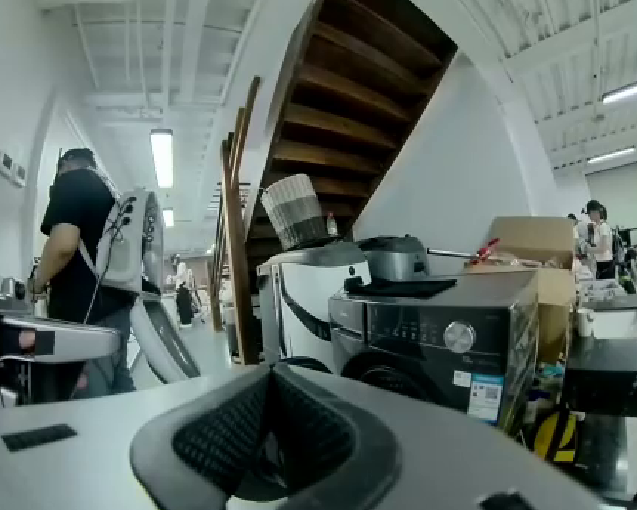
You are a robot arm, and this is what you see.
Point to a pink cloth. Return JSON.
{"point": null}
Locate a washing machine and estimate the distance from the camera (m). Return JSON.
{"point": [444, 324], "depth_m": 0.48}
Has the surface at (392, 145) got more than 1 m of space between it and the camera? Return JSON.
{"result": true}
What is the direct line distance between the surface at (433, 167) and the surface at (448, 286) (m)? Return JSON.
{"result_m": 1.49}
